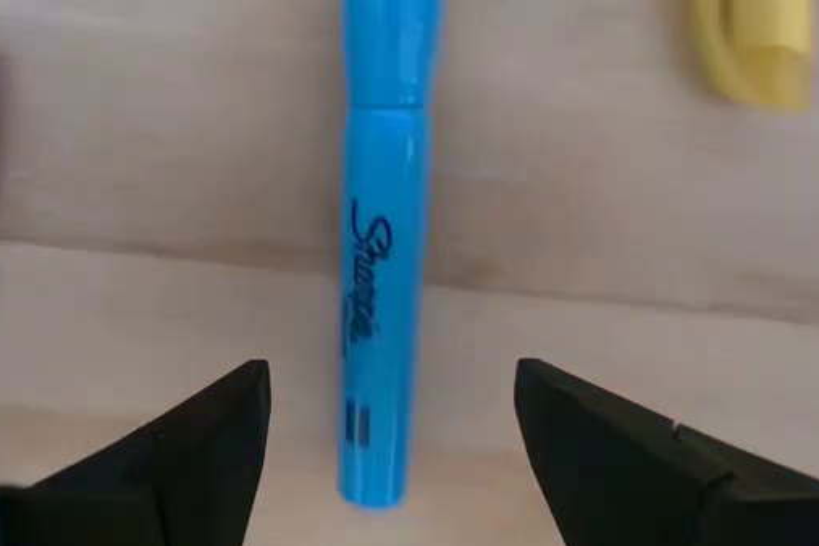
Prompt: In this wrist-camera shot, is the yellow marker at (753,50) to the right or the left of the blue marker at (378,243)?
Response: right

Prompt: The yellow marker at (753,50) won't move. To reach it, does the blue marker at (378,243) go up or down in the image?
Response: up

